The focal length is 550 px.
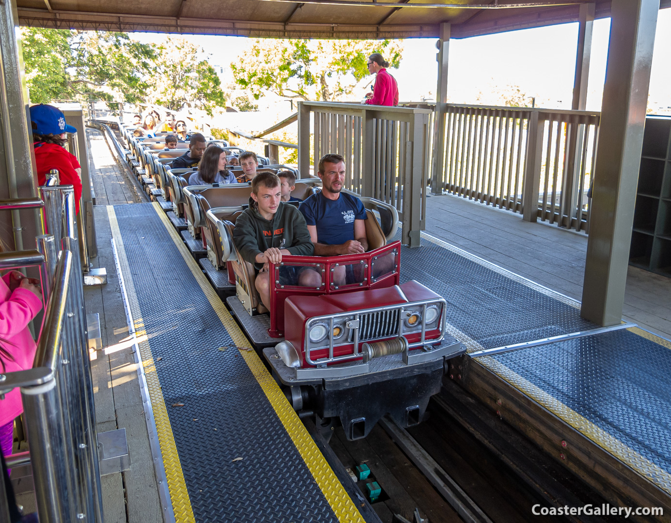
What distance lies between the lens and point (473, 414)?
3.32m

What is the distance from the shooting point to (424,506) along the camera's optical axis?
303 cm

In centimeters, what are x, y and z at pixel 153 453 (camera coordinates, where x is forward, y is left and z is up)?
(255, 84, -88)

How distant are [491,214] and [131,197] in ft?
22.9

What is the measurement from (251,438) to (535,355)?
174 centimetres

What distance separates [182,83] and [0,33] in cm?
3377

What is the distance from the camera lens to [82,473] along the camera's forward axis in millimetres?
1353

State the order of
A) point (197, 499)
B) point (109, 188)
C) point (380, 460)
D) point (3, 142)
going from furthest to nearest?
point (109, 188), point (380, 460), point (3, 142), point (197, 499)

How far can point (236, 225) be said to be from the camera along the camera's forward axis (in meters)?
3.58

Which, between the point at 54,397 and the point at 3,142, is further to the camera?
the point at 3,142

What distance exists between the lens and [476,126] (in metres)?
7.39

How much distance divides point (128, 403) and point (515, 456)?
2109 millimetres

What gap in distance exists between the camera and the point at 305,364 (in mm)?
2943

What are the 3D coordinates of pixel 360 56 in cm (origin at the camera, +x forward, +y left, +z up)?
(2331, -106, 865)

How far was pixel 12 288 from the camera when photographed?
204cm

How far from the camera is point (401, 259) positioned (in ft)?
16.6

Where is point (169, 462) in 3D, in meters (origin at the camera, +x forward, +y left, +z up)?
(2.50, 0.75, -0.91)

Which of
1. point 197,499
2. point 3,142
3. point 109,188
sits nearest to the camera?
point 197,499

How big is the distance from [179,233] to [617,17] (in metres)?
4.69

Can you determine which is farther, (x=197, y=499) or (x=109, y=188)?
(x=109, y=188)

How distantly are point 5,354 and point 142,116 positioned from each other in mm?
20474

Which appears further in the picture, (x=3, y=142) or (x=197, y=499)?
(x=3, y=142)

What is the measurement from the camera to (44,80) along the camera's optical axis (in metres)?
30.5
